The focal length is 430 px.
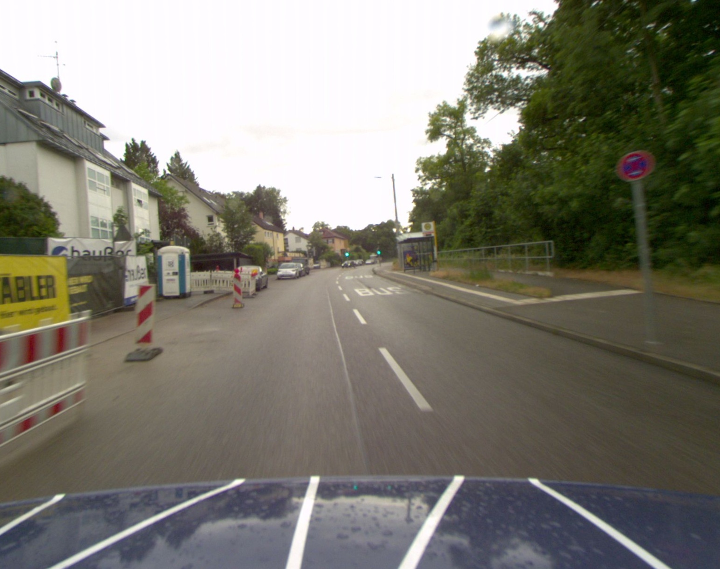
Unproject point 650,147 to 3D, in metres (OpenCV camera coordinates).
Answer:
(9.84, -4.76, 15.63)

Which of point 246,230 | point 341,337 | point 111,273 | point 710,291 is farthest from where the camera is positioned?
point 246,230

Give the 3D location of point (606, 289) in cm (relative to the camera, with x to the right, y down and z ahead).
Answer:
(730, 11, 1379)

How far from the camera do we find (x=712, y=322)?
846 cm

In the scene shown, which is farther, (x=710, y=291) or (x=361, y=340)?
(x=710, y=291)

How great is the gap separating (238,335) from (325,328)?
2093 millimetres

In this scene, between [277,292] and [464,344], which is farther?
[277,292]

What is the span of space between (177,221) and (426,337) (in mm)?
33858

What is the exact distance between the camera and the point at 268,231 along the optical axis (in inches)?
3010

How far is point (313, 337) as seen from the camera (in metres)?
9.29

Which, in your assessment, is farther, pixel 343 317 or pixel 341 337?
pixel 343 317

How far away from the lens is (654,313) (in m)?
9.61

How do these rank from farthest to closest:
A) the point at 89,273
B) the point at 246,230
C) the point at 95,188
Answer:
the point at 246,230 > the point at 95,188 > the point at 89,273

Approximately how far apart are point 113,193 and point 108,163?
2.19 m

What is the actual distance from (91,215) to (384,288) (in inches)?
690

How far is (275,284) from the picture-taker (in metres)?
30.3

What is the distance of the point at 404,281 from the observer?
79.4 ft

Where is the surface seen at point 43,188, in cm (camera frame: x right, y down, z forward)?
(-1627, -487, 1993)

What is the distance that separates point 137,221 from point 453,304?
82.8 ft

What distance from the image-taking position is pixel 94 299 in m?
12.0

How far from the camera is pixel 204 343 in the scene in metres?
8.93

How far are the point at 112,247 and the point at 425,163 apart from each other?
37125mm

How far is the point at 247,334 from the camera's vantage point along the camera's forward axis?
32.4ft
